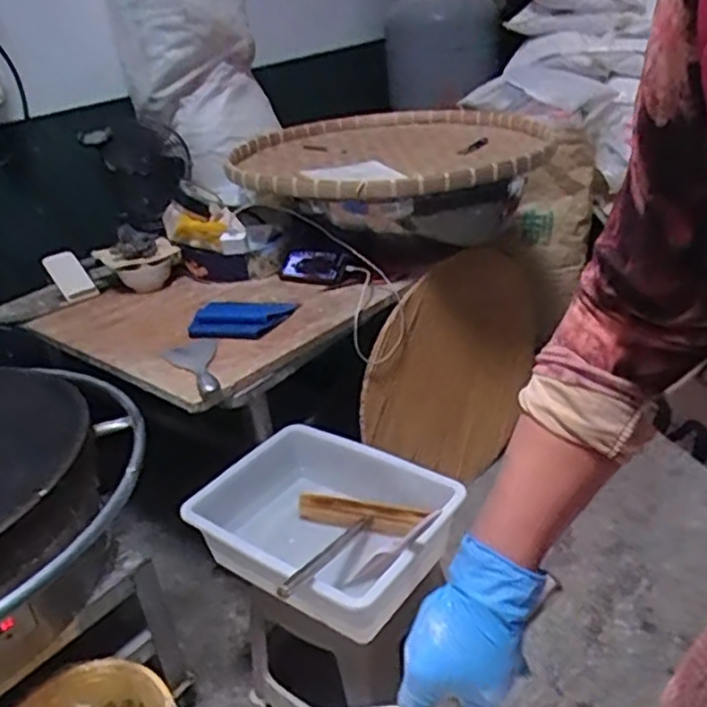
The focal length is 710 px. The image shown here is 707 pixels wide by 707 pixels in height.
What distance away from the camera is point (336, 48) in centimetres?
213.2

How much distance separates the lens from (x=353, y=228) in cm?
155.6

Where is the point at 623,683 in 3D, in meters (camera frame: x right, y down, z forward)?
(0.465, 0.568, 1.231)

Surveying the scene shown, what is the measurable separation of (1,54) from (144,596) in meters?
0.906

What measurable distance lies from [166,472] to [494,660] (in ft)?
4.051

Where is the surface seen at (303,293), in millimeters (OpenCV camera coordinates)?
(-98, -117, 1408)

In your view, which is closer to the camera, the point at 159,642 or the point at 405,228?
the point at 159,642

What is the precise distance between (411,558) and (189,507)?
34.9 centimetres

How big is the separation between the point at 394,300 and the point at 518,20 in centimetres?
128.1

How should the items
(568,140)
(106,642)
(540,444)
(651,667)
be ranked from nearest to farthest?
(540,444) → (106,642) → (651,667) → (568,140)

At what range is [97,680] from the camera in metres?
1.037

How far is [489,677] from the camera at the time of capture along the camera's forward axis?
0.456 metres

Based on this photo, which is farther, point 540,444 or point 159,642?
point 159,642

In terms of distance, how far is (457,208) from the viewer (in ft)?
4.801

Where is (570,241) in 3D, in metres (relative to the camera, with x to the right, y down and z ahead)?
(0.630, -0.326, 2.075)

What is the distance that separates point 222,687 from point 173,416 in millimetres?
536

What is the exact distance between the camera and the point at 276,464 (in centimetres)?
121.6

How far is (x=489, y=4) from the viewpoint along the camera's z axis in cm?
253.3

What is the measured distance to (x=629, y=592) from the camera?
4.453 ft

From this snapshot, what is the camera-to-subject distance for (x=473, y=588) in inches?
18.28

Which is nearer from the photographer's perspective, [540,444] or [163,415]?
[540,444]

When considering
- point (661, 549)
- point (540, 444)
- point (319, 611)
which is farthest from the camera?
point (661, 549)

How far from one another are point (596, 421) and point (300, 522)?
793 millimetres
